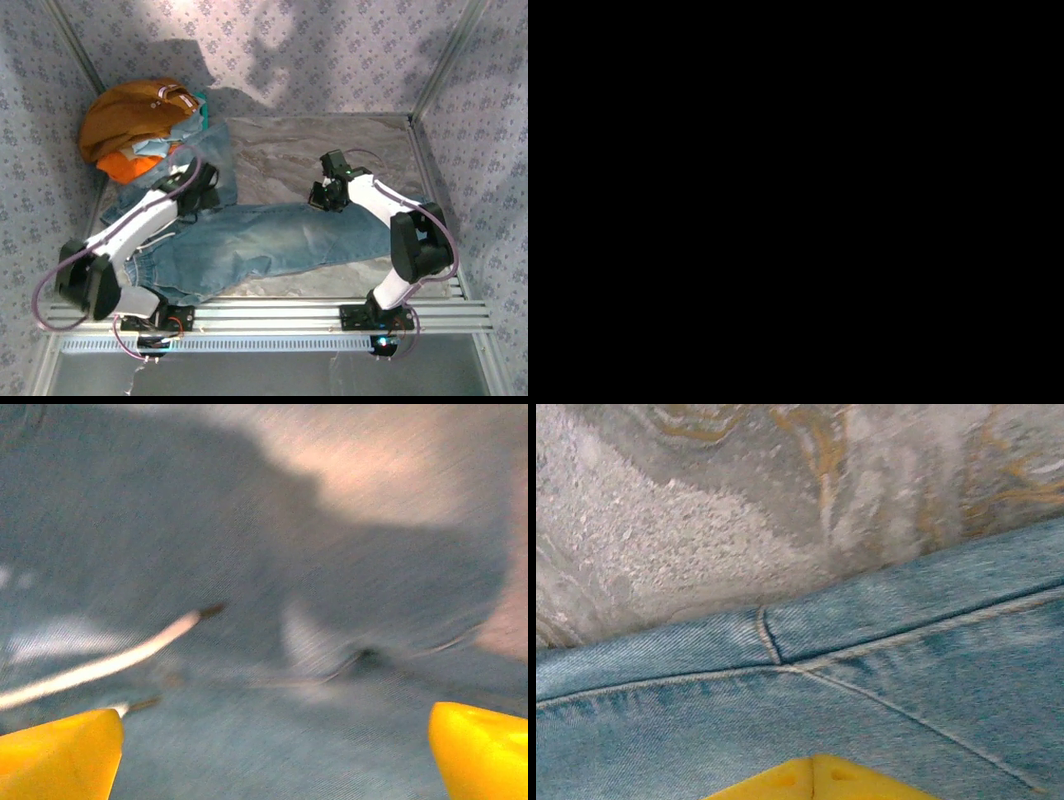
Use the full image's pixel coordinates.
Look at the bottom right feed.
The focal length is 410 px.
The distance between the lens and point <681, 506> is 153 mm.
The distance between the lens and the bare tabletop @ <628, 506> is 161 mm.
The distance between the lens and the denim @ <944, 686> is 128 mm.
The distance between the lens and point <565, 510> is 173 mm.
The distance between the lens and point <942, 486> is 120 mm.
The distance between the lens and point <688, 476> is 149 mm.
